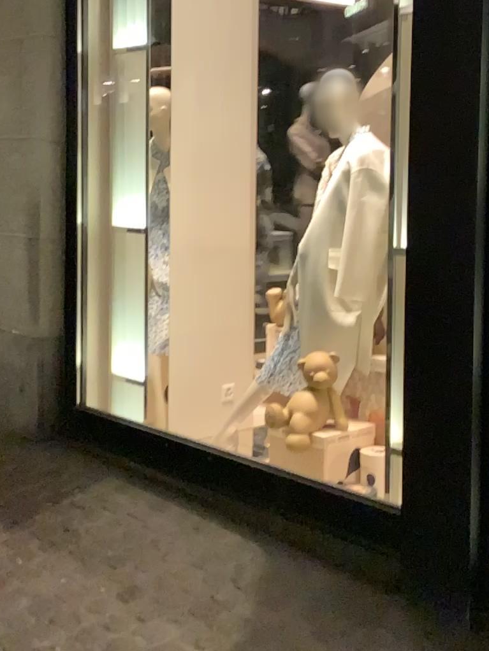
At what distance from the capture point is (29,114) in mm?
4363

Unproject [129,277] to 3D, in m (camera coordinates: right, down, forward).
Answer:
(-0.55, -0.23, 4.82)

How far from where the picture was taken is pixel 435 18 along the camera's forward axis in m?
2.82

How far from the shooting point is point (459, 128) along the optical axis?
2.86m

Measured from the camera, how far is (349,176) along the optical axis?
13.4 feet

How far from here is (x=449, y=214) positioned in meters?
2.89

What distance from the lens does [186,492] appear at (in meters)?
3.97

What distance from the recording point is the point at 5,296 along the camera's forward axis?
14.5 feet

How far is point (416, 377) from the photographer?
297cm

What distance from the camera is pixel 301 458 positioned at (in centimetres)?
403

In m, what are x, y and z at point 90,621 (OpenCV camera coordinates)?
(-0.43, 0.83, 2.96)

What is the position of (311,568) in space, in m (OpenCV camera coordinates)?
(0.21, 0.78, 3.38)
